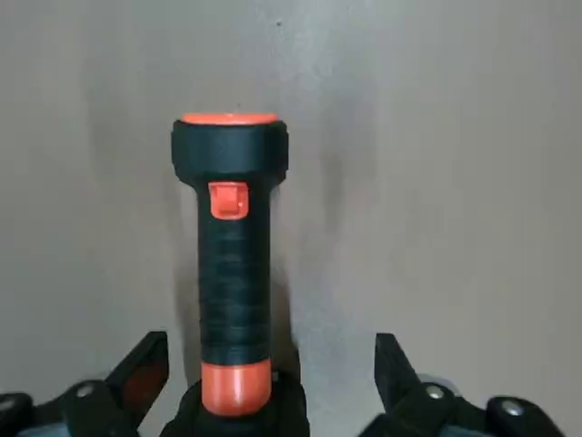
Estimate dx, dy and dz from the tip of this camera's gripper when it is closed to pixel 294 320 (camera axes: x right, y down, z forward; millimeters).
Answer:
(9, 8, 59)

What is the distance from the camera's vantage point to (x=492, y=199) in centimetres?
20.9

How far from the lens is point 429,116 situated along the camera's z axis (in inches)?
7.80

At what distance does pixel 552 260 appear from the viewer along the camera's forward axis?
21.8cm

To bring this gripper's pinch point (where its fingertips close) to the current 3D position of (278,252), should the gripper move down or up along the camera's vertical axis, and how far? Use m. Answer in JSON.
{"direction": "up", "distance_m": 0.034}

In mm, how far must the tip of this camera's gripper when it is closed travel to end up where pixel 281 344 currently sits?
67

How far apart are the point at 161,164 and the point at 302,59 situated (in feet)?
0.313

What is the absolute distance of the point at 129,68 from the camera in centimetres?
18.4

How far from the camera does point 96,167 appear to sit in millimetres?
192

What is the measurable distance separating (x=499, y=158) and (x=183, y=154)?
0.178 m

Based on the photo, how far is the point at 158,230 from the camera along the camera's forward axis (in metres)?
0.200

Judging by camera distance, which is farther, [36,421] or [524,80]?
[524,80]

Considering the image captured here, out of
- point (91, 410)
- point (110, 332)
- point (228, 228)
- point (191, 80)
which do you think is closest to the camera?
point (91, 410)

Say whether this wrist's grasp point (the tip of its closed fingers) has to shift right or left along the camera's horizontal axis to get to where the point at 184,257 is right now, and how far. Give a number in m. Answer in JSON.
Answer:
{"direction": "left", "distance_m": 0.054}

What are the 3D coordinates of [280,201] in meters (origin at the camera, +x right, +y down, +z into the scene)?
(-0.007, -0.012, 0.202)

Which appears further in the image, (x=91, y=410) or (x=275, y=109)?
(x=275, y=109)

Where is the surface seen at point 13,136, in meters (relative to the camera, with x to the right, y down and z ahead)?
(-0.149, -0.047, 0.186)

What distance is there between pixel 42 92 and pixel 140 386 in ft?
0.532

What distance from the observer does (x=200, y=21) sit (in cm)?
18.2

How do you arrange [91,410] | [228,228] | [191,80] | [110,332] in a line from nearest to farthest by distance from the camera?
1. [91,410]
2. [228,228]
3. [191,80]
4. [110,332]

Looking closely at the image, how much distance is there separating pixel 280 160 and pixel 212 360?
88 mm

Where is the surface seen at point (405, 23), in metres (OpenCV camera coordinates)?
(0.060, -0.108, 0.188)

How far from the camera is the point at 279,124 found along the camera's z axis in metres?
0.137

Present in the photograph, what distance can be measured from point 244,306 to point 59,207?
0.420 ft

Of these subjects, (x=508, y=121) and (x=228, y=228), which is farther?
(x=508, y=121)

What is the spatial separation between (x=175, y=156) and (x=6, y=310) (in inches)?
6.20

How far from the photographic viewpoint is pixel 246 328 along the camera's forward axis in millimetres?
146
